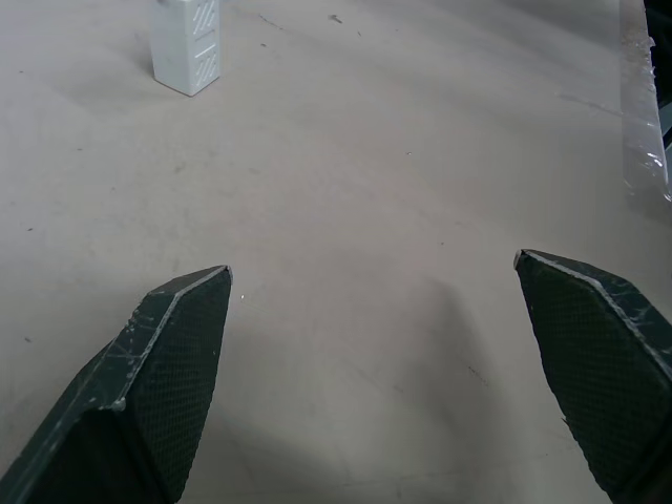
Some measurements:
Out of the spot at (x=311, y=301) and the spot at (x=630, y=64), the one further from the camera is the spot at (x=630, y=64).
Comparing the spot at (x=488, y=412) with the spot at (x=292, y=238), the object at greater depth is the spot at (x=292, y=238).
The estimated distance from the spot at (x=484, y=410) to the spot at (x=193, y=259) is 3.3 in.
